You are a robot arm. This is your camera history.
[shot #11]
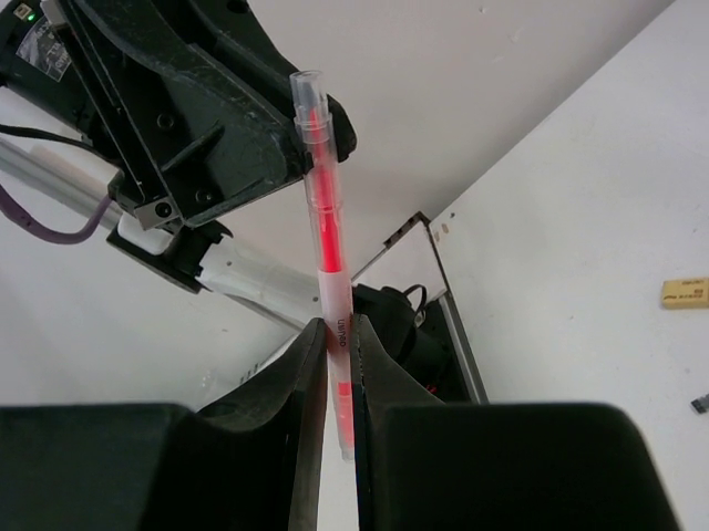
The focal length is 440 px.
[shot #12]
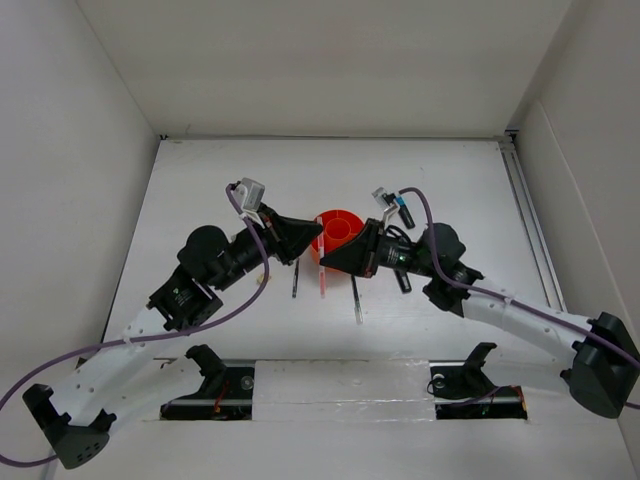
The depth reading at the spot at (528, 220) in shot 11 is 549 mm.
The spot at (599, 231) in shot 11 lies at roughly 455 mm from the camera.
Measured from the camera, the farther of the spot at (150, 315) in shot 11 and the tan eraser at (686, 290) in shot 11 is the spot at (150, 315) in shot 11.
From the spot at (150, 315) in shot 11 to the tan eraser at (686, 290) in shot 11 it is 877 mm.
